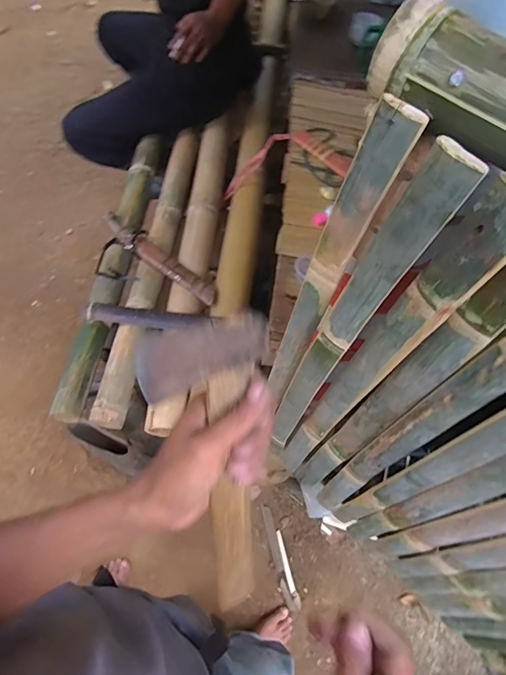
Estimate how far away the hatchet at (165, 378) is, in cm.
31.2
